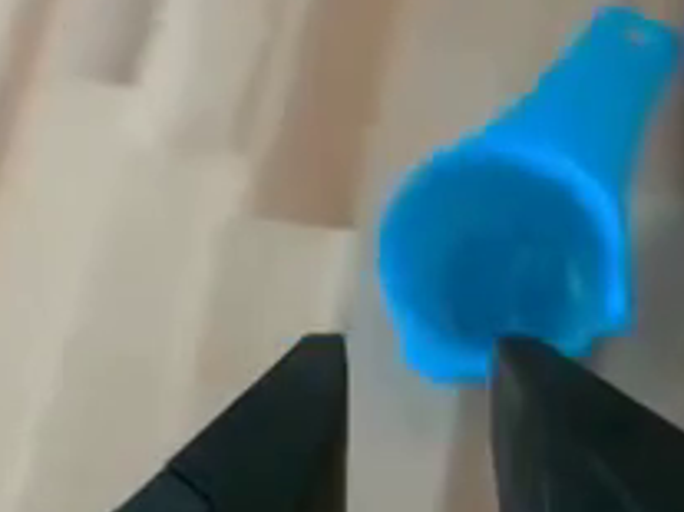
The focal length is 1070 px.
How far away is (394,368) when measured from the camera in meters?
0.355

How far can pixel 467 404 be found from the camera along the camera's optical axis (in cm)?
34.9

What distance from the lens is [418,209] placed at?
336 mm

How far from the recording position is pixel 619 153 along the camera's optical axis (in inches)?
12.94

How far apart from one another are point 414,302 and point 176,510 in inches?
10.23

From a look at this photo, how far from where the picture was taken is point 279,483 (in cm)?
7.3

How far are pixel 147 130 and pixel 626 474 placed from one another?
0.339 meters

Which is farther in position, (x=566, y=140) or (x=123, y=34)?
(x=123, y=34)

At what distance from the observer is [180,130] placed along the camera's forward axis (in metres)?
0.395

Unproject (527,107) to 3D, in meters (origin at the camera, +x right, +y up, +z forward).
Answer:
(0.059, 0.047, 0.338)

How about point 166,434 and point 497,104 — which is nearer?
point 166,434

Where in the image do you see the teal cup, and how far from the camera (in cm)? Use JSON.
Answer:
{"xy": [510, 226], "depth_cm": 35.8}

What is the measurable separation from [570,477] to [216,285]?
297mm

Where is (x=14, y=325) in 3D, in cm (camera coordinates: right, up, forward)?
(-11.5, -2.4, 37.6)

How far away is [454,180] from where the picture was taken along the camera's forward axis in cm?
33.9

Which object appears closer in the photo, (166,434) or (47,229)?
(166,434)

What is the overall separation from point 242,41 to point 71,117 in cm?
7.1

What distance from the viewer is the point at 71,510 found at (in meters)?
0.353
